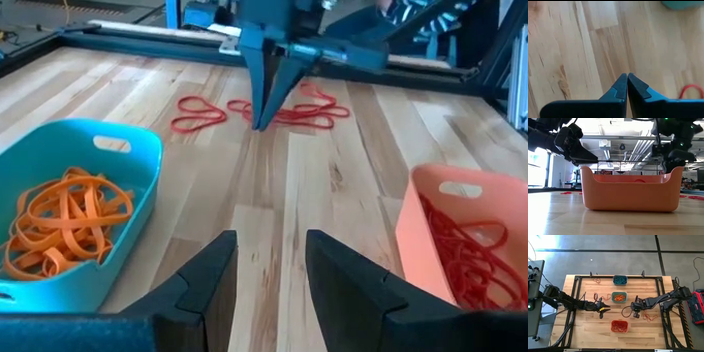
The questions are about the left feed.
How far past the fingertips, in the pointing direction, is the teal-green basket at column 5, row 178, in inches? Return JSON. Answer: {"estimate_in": 5}
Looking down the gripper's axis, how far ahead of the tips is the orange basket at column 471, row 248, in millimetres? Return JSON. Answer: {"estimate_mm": 137}
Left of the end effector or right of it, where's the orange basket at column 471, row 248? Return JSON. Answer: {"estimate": "right"}
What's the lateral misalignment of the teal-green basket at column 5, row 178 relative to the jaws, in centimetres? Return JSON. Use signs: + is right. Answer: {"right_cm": -18}
